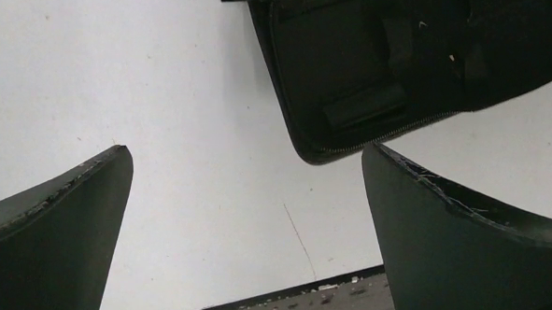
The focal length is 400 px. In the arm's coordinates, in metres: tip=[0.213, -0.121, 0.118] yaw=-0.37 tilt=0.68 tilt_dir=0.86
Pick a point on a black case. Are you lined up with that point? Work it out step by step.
Black case: at (417, 24)
Where the gripper would land, going straight down: (202, 95)
Offset right in the picture ≈ 0.142 m
Offset up in the picture ≈ 0.042 m
Picture right, in the arm's axes = (cos(yaw), sin(yaw)) = (cos(-0.37), sin(-0.37)) = (0.932, -0.362)
Picture up, in the arm's axes = (-sin(yaw), cos(yaw)) = (0.362, 0.932)
Move = offset right · picture right + offset up · picture up = 0.142 · (0.932, -0.362) + 0.042 · (0.362, 0.932) = (0.148, -0.012) m
Goal = tip + move = (0.213, -0.121) + (0.148, -0.012) = (0.361, -0.133) m
Length of the move = √(0.148² + (-0.012)²) = 0.148 m
Lined up (within 0.02 m)? 0.148 ≥ 0.02, so no
